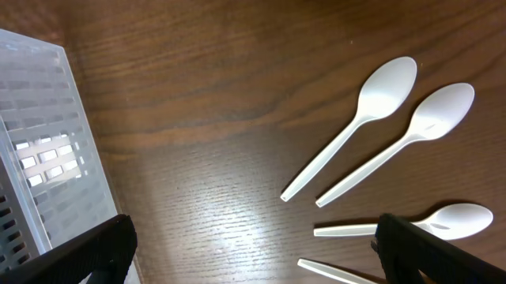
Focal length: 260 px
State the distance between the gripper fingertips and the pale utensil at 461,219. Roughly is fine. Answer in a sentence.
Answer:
It's 25 cm.
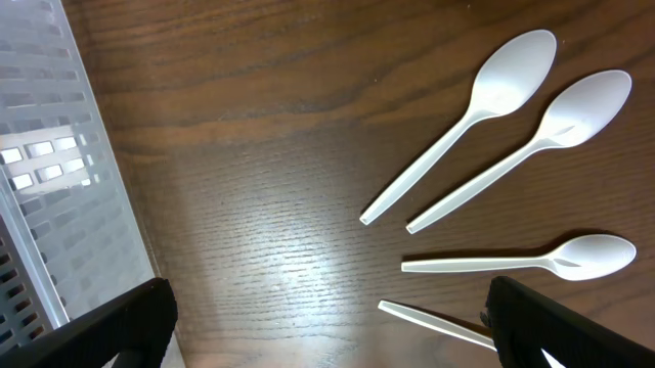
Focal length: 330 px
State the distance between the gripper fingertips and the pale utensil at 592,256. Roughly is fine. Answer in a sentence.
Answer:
It's 24 cm.
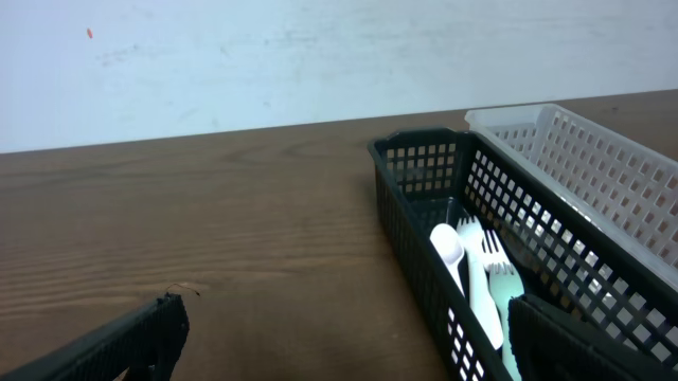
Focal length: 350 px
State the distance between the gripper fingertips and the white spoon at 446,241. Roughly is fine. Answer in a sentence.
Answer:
It's 27 cm.
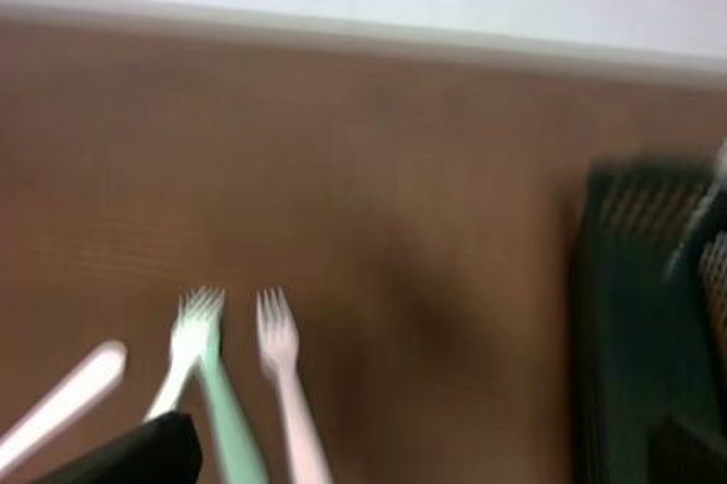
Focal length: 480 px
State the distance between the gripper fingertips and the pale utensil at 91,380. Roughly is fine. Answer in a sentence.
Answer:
It's 33 cm.
